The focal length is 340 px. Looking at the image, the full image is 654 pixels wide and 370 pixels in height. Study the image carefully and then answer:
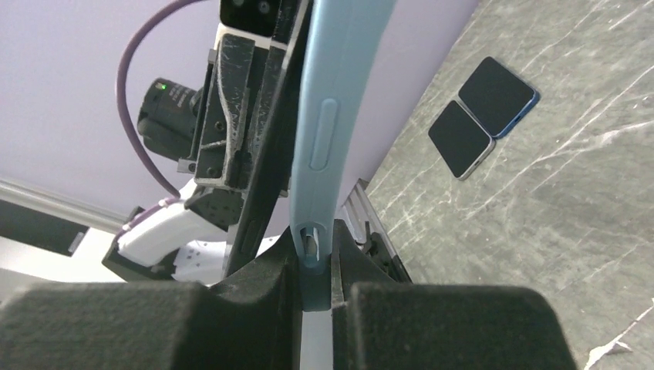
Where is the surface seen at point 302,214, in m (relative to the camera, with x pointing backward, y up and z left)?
(-0.091, -0.009, 0.008)

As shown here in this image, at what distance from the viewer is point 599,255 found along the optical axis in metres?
0.267

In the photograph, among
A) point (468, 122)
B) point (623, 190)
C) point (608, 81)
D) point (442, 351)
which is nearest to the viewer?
point (442, 351)

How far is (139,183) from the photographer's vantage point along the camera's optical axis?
69.2 cm

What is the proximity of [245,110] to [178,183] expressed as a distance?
0.545m

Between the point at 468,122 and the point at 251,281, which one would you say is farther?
the point at 468,122

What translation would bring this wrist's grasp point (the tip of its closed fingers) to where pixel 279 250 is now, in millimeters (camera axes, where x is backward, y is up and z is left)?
(47, -2, 11)

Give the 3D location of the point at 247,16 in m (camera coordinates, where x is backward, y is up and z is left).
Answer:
(-0.233, 0.117, 0.060)

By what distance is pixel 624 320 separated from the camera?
23.6 cm

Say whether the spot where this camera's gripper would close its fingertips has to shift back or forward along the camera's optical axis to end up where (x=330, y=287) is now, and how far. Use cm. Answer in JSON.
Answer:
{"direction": "back", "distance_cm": 4.1}

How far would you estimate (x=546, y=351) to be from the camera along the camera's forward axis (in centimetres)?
2.9

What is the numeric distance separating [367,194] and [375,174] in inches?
1.82

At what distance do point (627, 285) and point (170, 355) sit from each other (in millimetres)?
318

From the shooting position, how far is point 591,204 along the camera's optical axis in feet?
0.945

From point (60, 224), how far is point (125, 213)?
214 mm

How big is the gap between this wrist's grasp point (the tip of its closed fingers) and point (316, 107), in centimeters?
8.5

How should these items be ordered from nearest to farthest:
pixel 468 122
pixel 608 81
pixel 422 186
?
pixel 608 81
pixel 468 122
pixel 422 186

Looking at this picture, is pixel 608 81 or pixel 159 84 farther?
pixel 608 81

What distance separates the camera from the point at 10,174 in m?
0.649

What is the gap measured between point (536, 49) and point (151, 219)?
53.4 cm

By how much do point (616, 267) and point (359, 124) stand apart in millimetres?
521

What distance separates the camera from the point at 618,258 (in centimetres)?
25.4

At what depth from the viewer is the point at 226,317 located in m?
0.044

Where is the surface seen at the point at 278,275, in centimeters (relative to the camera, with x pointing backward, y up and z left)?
(-8.3, -2.3, 1.4)

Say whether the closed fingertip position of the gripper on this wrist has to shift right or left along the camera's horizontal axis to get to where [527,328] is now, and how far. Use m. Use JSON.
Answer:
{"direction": "right", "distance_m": 0.024}

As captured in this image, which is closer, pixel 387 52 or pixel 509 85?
pixel 509 85

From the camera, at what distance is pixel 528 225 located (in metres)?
0.334
